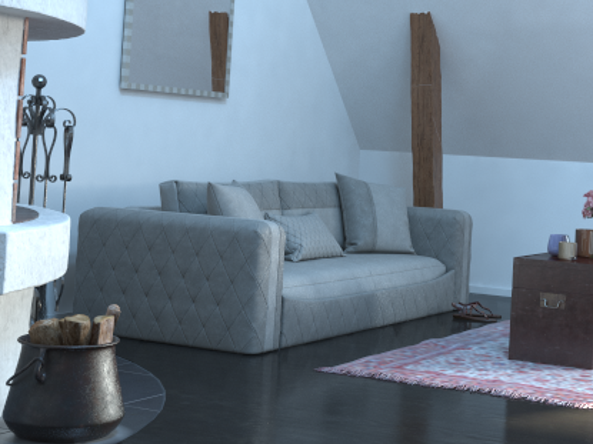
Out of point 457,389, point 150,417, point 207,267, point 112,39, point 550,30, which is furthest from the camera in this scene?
point 550,30

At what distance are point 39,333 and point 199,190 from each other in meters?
2.43

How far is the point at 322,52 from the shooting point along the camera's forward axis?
8717mm

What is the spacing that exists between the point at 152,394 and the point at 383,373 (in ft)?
3.38

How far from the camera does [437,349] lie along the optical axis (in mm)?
6309

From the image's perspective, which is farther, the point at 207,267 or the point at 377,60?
the point at 377,60

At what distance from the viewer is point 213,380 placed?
535 centimetres

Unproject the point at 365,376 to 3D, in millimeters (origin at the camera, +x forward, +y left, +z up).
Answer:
(5519, -298, -657)

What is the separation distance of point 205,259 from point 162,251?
250 millimetres

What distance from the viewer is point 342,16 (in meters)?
8.45

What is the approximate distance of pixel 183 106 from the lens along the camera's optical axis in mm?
7468

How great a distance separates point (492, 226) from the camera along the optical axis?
8.74 meters

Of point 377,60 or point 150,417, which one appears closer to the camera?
point 150,417

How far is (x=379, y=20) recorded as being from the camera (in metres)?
8.32

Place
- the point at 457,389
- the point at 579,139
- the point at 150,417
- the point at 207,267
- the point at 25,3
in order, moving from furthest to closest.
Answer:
the point at 579,139
the point at 207,267
the point at 457,389
the point at 150,417
the point at 25,3

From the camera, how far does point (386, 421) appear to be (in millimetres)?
4661

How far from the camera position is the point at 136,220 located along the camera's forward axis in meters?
6.29

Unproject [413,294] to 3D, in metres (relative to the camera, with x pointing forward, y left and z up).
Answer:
(7.30, -0.67, -0.42)

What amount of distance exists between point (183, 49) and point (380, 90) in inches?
73.2

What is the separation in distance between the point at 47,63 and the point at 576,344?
2.96 m

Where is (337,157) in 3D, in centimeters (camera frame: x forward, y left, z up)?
(901, -29, 45)

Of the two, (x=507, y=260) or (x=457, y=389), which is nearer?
(x=457, y=389)

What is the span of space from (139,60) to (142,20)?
0.72ft
